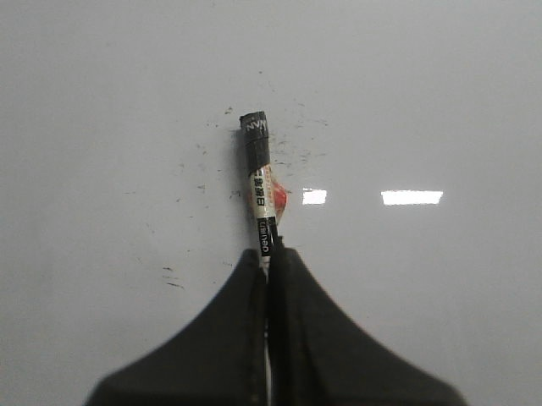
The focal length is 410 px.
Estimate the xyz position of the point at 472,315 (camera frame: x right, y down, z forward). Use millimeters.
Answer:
(154, 101, 322)

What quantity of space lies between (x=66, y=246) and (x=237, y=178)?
0.468 ft

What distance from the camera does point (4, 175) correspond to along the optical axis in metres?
0.33

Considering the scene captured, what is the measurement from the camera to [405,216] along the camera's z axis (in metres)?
0.33

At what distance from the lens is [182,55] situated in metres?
0.34

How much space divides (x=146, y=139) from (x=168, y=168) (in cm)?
3.0

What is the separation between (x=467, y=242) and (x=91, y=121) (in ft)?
1.03

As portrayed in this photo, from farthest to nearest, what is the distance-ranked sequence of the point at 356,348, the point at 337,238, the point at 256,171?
1. the point at 337,238
2. the point at 256,171
3. the point at 356,348

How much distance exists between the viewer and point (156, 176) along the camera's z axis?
33.3 cm

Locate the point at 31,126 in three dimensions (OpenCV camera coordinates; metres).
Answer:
(-0.193, -0.047, 0.337)

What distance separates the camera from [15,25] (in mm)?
348

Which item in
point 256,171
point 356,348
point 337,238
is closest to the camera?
point 356,348

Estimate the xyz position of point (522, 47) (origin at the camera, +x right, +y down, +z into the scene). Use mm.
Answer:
(206, -112, 343)

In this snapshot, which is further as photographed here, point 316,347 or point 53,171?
point 53,171

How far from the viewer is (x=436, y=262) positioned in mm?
327

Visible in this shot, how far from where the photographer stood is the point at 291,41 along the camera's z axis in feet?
1.13

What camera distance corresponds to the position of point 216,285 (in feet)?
1.07

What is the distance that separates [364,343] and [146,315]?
28.1cm

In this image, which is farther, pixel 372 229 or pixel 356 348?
pixel 372 229

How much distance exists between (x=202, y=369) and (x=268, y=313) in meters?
0.05

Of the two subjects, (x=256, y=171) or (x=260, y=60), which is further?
(x=260, y=60)

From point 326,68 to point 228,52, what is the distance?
0.08 meters

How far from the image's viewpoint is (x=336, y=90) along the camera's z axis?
0.34 m
